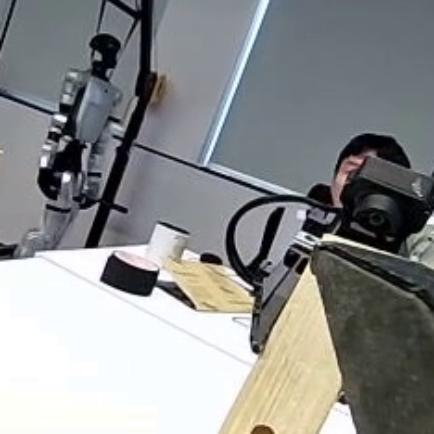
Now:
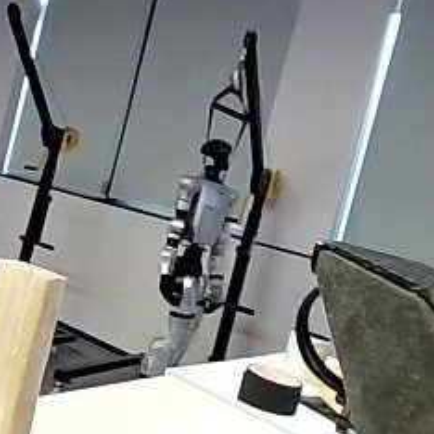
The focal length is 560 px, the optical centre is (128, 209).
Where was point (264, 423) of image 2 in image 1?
[121, 302]
